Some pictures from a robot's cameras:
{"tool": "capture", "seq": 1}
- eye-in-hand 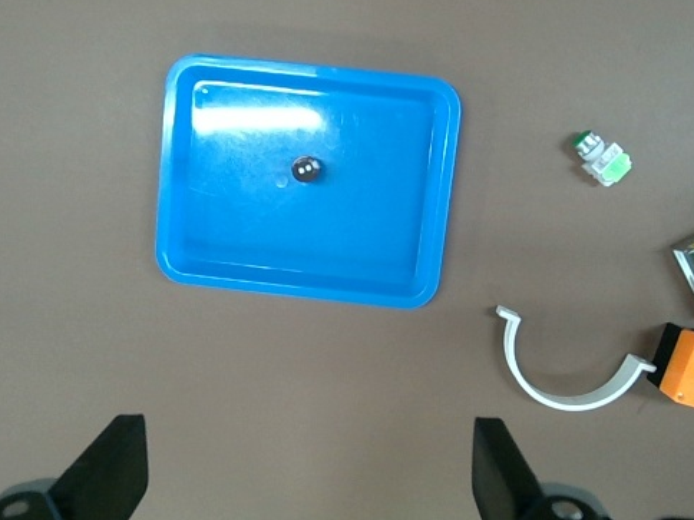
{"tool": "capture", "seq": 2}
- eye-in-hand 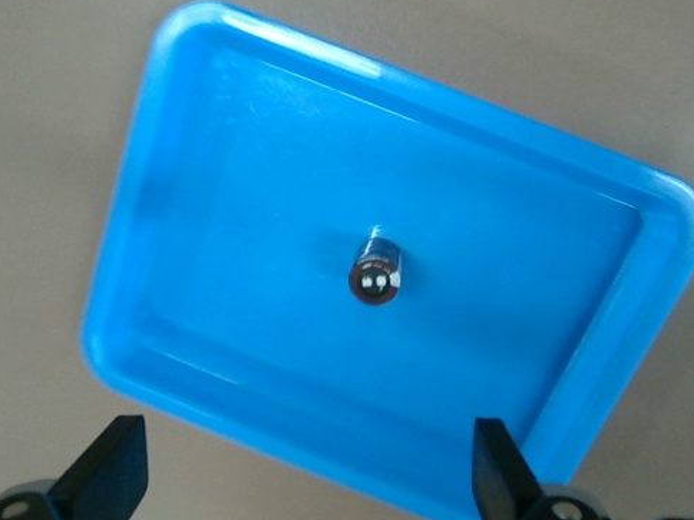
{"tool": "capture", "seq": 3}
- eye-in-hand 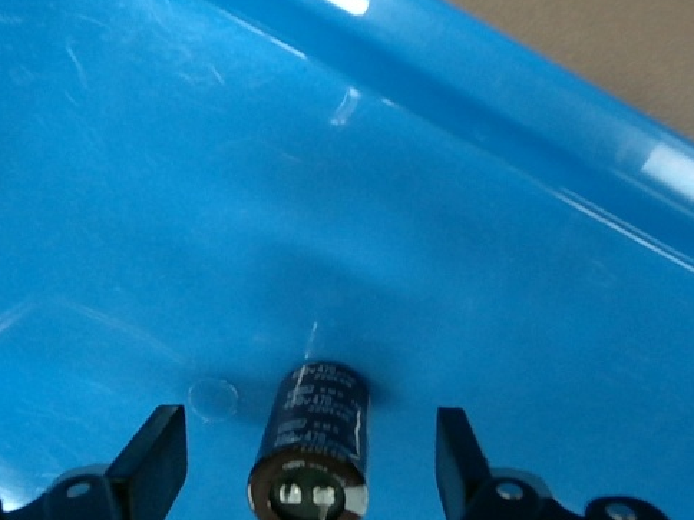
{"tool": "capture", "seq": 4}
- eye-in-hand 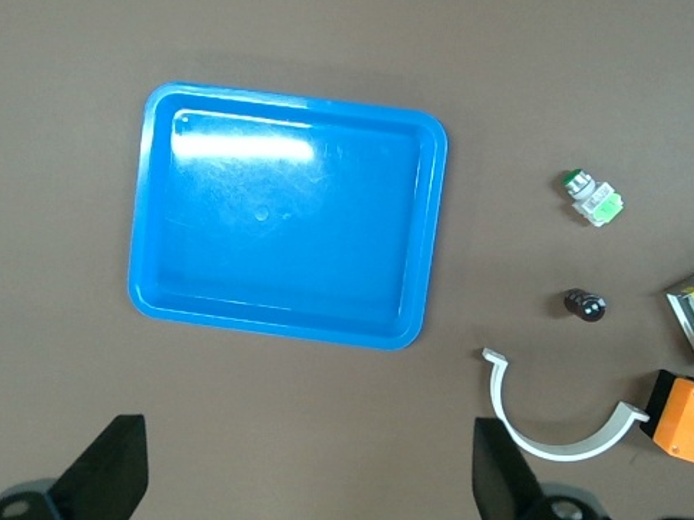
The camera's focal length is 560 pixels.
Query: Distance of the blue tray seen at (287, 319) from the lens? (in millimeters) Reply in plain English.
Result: Depth: 631 millimeters.
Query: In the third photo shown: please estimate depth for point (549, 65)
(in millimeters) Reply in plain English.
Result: Roughly 117 millimeters from the viewpoint.
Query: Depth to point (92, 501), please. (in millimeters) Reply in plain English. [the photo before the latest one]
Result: The depth is 108 millimeters.
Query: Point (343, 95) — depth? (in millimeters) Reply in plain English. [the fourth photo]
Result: About 619 millimeters from the camera.
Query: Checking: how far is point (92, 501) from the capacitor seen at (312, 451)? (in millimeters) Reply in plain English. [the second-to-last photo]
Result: About 50 millimeters apart.
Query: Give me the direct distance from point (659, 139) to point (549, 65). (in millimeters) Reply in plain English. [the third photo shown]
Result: Just about 30 millimeters.
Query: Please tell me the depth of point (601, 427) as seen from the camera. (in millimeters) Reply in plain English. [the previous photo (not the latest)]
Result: Estimated at 175 millimeters.
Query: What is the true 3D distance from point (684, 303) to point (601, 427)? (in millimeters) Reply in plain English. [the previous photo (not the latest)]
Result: My estimate is 46 millimeters.
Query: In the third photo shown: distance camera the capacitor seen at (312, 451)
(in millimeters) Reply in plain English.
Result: Roughly 137 millimeters.
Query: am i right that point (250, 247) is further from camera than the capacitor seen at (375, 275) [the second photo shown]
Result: Yes
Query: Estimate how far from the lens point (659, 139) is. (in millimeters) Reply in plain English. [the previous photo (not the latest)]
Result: Depth: 121 millimeters.
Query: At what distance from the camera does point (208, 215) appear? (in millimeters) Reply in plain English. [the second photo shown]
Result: I'd say 366 millimeters.
